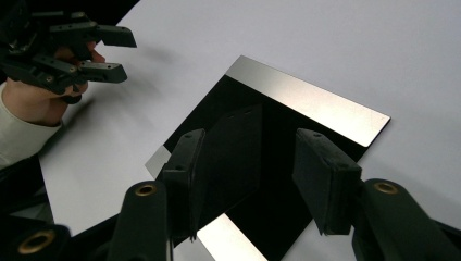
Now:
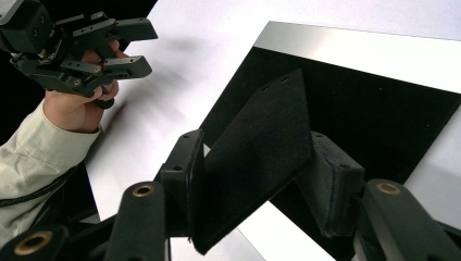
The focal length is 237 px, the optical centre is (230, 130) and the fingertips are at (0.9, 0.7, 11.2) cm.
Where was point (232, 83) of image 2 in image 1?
[202, 103]
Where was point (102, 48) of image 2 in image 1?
[78, 46]
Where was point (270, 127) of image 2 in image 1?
[231, 155]
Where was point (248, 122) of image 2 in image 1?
[214, 145]
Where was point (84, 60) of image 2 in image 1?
[57, 55]
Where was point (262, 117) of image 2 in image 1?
[226, 144]
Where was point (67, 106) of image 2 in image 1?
[32, 98]
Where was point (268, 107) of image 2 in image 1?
[231, 135]
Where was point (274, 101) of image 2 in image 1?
[237, 131]
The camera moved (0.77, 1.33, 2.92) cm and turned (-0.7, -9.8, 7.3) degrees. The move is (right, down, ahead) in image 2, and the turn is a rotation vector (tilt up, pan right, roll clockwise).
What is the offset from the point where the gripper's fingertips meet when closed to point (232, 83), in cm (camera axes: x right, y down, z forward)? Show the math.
In image 1: (202, 103)
Lens distortion: small
Corrected for the turn = (202, 103) rotated by (0.7, 9.8, -7.3) degrees = (239, 101)
Disparity in y = 101 - 83 = 18 px
Pixels from centre = 101 - 130 = -29 px
Depth = (focal length · move down - pixels from centre · move ahead) / disparity = (237 · 1.33 - (-29) · 2.92) / 18 = (315.21 - (-84.68)) / 18 = 399.89 / 18 = 22.2 cm
Right of the camera = (x - centre x) · depth / focal length = (232 - 230) · 22.2 / 237 = 0.2 cm
Down from the camera = (y - centre y) · depth / focal length = (83 - 130) · 22.2 / 237 = -4.4 cm
Offset = (right, down, depth) - fingertips = (0.2, -4.4, 22.2) - (0.9, 0.7, 11.2) = (-0.7, -5.1, 11.0) cm
Would closing now pinch that exact spot? no
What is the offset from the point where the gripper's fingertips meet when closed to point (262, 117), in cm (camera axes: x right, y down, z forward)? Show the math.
In image 1: (226, 144)
Lens distortion: small
Corrected for the turn = (226, 144) rotated by (0.7, 9.8, -7.3) degrees = (268, 139)
Disparity in y = 139 - 117 = 22 px
Pixels from centre = 139 - 130 = 9 px
Depth = (focal length · move down - pixels from centre · move ahead) / disparity = (237 · 1.33 - 9 · 2.92) / 22 = (315.21 - 26.28) / 22 = 288.93 / 22 = 13.1 cm
Right of the camera = (x - centre x) · depth / focal length = (262 - 230) · 13.1 / 237 = 1.8 cm
Down from the camera = (y - centre y) · depth / focal length = (117 - 130) · 13.1 / 237 = -0.7 cm
Offset = (right, down, depth) - fingertips = (1.8, -0.7, 13.1) - (0.9, 0.7, 11.2) = (0.9, -1.4, 1.9) cm
Would closing now pinch that exact spot? no
